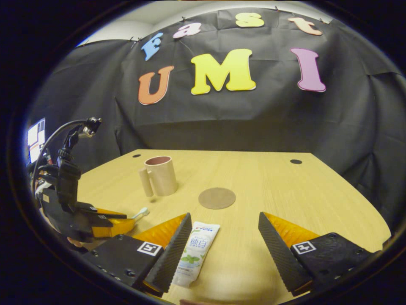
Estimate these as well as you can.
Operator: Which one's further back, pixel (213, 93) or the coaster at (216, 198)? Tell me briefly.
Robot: Pixel (213, 93).
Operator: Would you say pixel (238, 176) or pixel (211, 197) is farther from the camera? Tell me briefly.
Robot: Pixel (238, 176) is more distant.
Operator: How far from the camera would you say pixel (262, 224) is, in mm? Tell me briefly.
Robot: About 120mm.
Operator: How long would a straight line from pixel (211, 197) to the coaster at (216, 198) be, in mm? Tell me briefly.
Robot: That's roughly 15mm.
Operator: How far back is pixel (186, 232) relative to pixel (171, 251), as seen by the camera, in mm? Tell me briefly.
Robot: I'd say 41mm.
